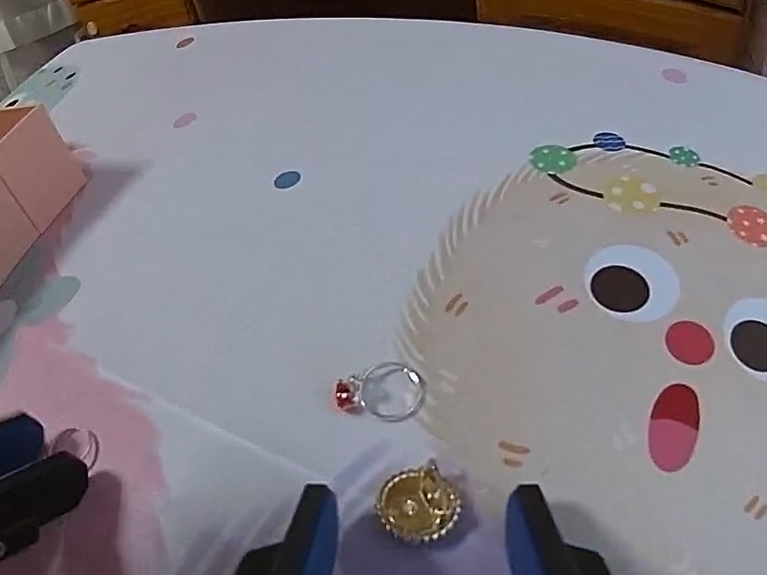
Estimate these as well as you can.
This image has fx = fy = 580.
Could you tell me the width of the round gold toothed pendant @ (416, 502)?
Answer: 2.0 centimeters
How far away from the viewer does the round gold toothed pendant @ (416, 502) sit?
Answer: 13.3 centimeters
